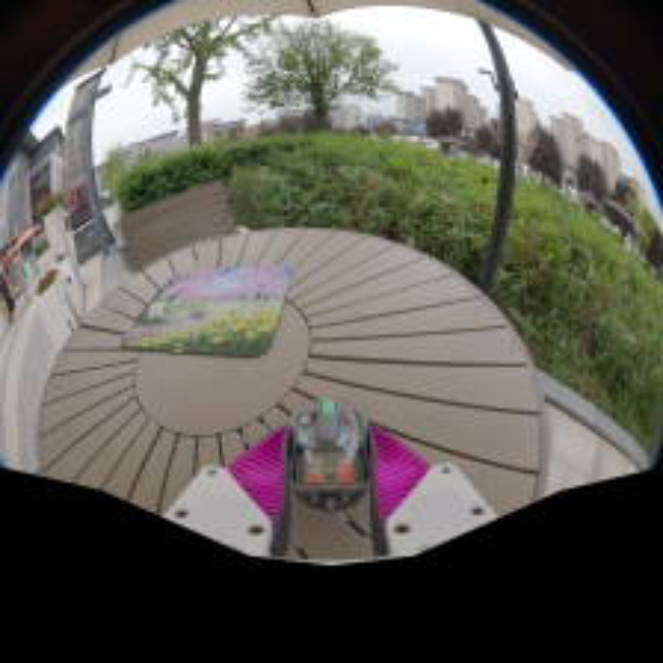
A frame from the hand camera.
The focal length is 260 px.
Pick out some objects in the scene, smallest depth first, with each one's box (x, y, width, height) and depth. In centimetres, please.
1. floral mouse pad: [121, 266, 172, 92], 36.2 cm
2. brown slatted chair: [121, 181, 113, 91], 83.8 cm

